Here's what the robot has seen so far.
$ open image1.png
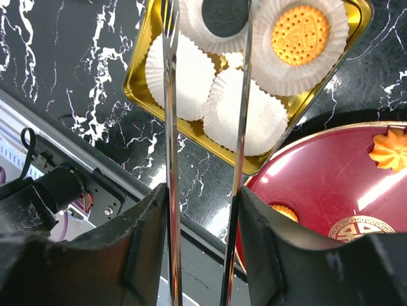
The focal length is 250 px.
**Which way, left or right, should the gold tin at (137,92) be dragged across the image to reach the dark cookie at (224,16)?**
Right

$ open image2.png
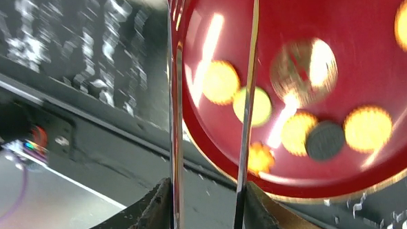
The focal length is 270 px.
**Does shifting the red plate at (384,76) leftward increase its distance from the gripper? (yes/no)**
No

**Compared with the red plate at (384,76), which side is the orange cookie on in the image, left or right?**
Left

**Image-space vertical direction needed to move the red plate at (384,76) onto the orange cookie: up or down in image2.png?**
Down

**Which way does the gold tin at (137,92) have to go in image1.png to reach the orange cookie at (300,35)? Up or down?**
Up

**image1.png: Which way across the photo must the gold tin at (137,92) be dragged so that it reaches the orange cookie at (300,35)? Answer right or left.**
Right

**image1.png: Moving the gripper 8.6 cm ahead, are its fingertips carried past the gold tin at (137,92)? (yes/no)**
No

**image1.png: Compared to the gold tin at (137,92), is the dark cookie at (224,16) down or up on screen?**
Up

